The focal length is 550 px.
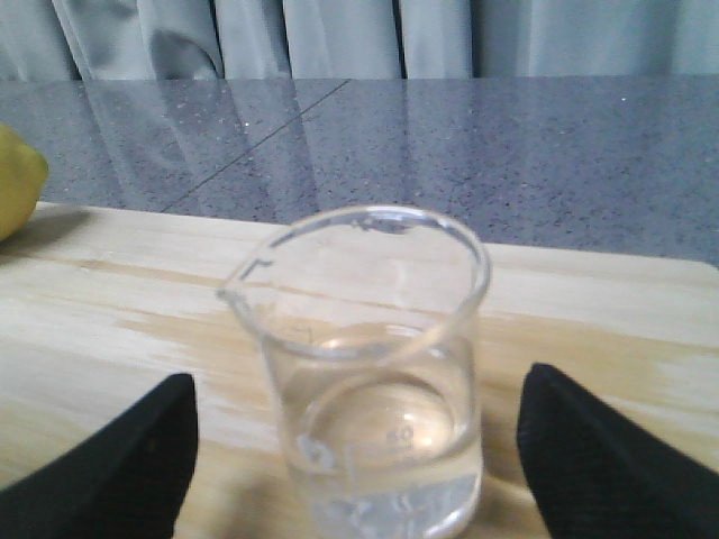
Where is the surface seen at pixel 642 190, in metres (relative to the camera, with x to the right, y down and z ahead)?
(0.143, -0.035, 0.285)

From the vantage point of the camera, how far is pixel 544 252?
0.210 m

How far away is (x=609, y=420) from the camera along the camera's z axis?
0.300 ft

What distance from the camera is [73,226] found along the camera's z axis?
26.9cm

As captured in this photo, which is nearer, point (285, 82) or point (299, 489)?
point (299, 489)

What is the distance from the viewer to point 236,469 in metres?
0.138

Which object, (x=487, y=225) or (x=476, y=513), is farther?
(x=487, y=225)

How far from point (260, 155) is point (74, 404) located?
25.5 centimetres

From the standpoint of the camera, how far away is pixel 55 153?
1.444 feet

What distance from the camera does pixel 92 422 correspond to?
6.23 inches

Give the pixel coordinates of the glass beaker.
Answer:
(371, 372)

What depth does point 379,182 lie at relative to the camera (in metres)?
0.330

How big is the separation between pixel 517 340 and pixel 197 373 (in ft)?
0.324

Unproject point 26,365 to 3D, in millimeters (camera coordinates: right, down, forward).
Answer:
(-111, 36, 183)

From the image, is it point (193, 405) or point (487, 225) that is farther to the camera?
point (487, 225)

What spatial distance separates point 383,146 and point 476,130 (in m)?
0.067

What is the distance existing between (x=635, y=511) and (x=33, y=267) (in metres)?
0.242

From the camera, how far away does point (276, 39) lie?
560 millimetres
